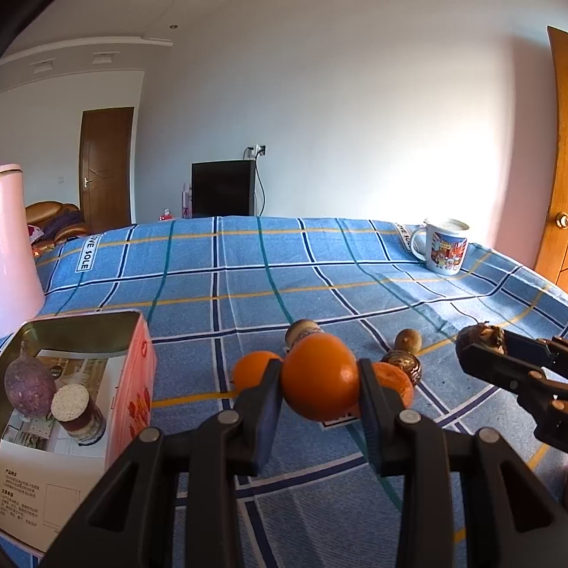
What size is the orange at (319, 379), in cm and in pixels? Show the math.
Physical span: about 3.7 cm
Opposite edges: (317, 333), (322, 421)
Span in the image = sqrt((322 - 317)^2 + (421 - 333)^2) = 88 px
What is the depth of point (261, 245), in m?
0.424
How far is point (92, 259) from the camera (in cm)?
31.3
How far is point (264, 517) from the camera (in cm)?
10.2
